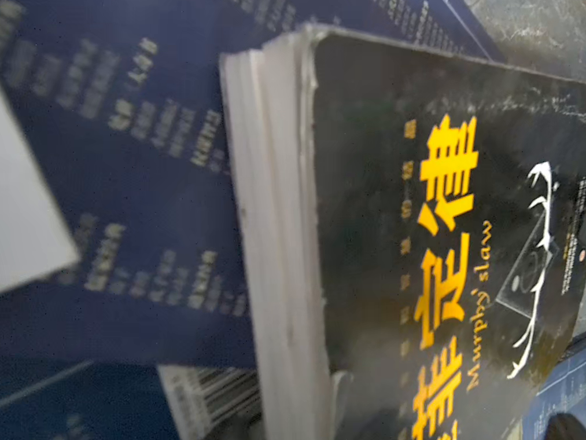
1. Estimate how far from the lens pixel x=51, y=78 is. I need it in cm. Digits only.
7.4
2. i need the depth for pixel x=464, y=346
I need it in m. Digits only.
0.114
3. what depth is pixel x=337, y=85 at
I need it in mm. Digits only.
71
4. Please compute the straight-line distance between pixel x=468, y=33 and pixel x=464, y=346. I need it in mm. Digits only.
110
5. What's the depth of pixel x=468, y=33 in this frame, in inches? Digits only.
5.5
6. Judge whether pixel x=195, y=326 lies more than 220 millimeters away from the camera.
Nope.
